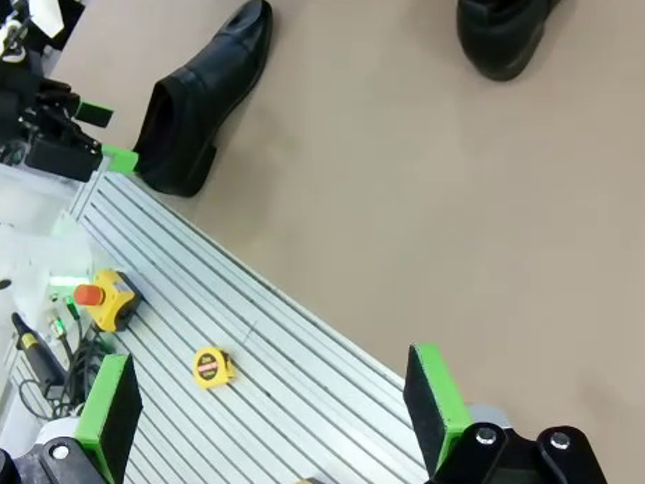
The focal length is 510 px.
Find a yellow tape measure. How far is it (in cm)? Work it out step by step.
Location: (213, 367)
Endpoints: (203, 347), (220, 385)
Size in pixels = √((220 − 203)² + (385 − 347)²) = 42 px
Real size ≈ 6.1 cm
Distance = focal length × real size ÷ size in pixels = 510 × 6.1 ÷ 42 = 74.1 cm
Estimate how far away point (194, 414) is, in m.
0.736
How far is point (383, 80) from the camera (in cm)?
51.9
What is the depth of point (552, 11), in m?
0.422
